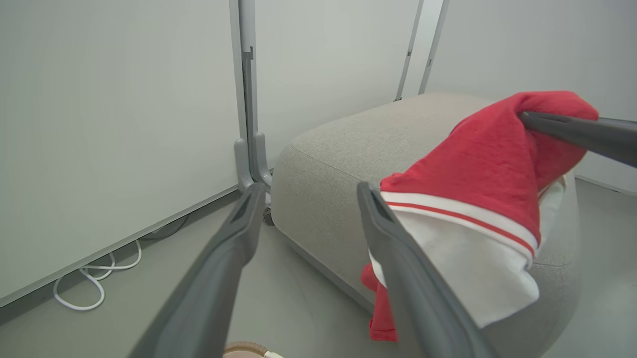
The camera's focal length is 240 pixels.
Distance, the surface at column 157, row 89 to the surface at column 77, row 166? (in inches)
Approximately 8.9 inches.
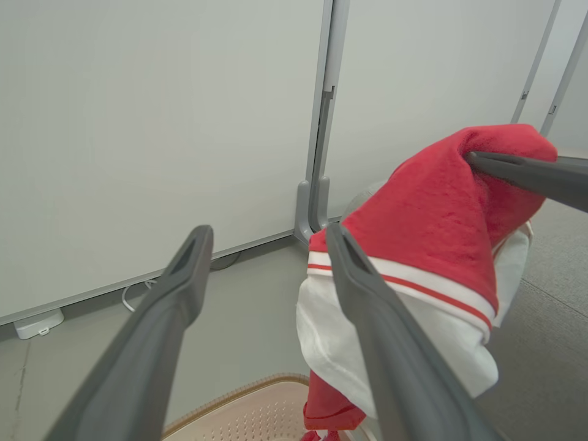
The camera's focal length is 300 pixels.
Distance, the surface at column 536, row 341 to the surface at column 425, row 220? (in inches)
Approximately 13.4 inches.
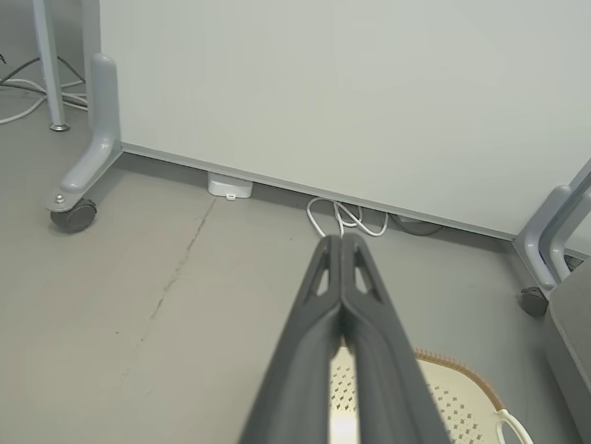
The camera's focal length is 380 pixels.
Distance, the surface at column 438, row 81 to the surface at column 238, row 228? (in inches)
Approximately 18.9 inches.
